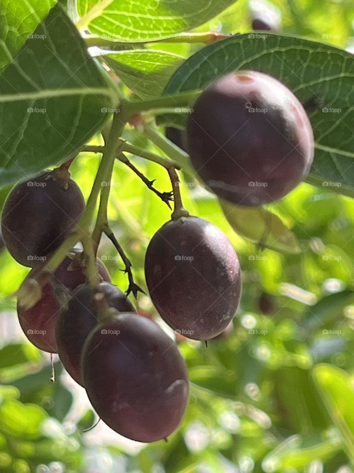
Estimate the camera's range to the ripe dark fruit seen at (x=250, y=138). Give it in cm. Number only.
11.7
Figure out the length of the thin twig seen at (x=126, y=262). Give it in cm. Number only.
1.2
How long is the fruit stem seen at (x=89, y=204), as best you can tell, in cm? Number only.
3.2
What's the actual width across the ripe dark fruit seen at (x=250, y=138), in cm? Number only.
1.8
